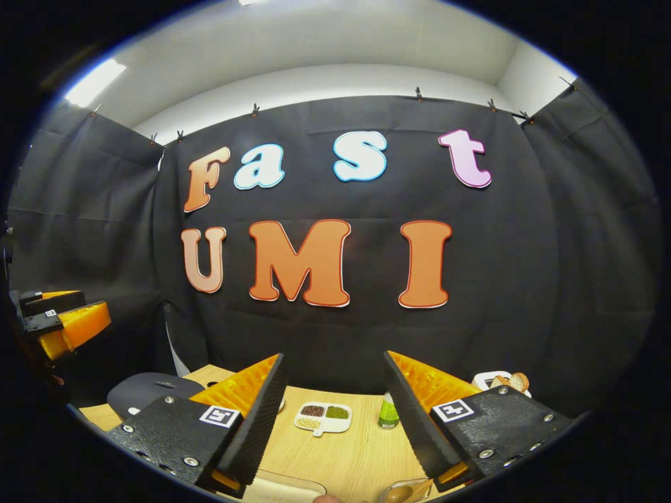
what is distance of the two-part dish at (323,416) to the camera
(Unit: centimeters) It's about 48.6 centimeters away.
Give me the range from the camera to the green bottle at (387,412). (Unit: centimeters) Depth: 40.7 centimeters.
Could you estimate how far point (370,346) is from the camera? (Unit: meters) 0.682 meters, roughly.
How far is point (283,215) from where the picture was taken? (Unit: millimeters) 745 millimeters.
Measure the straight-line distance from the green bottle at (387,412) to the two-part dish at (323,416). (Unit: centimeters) I get 20.8 centimeters.
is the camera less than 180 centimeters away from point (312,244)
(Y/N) Y
